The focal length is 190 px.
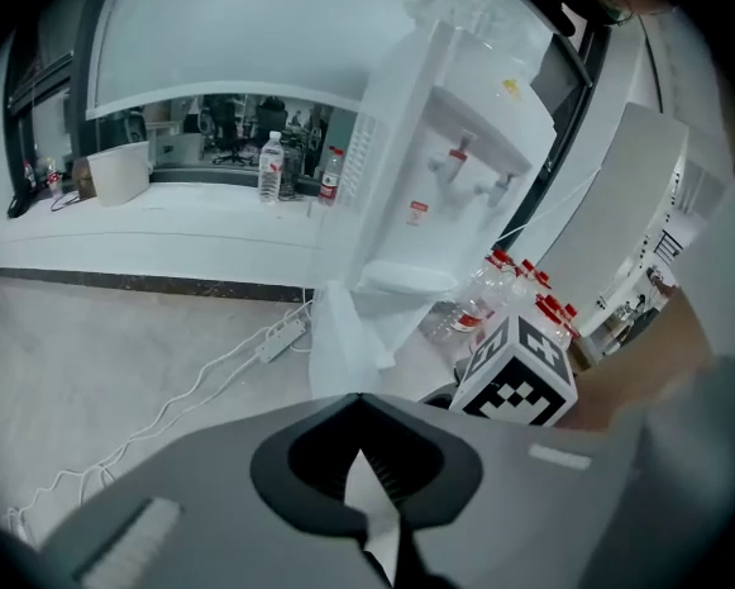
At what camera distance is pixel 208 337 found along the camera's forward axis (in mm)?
547

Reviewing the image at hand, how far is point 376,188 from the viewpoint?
0.848 feet

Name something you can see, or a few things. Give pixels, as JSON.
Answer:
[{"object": "window ledge", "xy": [151, 217]}, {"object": "white water dispenser", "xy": [457, 157]}]

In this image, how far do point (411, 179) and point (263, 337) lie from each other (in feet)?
2.173

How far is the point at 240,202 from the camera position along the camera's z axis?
1.825 ft

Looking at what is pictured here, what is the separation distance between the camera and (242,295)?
713 mm

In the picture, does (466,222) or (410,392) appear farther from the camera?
(410,392)

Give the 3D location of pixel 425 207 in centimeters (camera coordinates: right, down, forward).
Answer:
(9.9, -14.9, 30.4)

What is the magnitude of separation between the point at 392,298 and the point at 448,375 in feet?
1.616

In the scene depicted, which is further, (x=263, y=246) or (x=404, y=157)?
(x=263, y=246)

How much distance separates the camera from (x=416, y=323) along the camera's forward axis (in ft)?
1.923

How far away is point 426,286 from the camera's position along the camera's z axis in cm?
39.7

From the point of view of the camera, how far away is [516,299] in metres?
0.620

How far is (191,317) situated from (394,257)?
2.516 feet

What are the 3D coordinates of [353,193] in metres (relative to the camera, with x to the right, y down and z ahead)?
(-0.026, -0.194, 0.342)

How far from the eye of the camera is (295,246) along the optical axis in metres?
0.636

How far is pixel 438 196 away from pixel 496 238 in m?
0.179

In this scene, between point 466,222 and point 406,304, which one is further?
point 406,304
